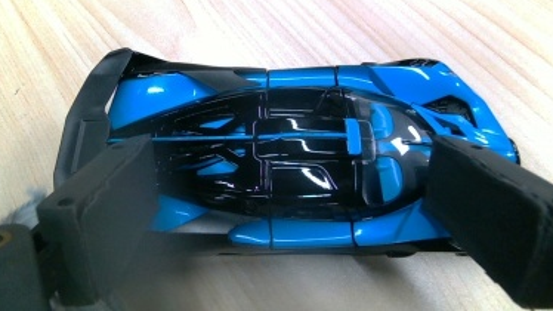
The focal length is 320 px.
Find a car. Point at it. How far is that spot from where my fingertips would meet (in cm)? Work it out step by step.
Where the fingertips would meet: pixel (286, 151), depth ≈ 11.2 cm
Car: pixel (293, 147), depth ≈ 9.4 cm
Ahead = object depth − fingertip depth = 9.4 − 11.2 = -1.8 cm
Right of the fingertips ≈ 0.1 cm
Down from the fingertips ≈ -0.2 cm
Distance = √(ahead² + right² + down²) = √((-1.8)² + 0.1² + (-0.2)²) = 1.8 cm
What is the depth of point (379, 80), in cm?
11.4
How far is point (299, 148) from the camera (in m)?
0.094
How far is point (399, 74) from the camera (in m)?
0.113
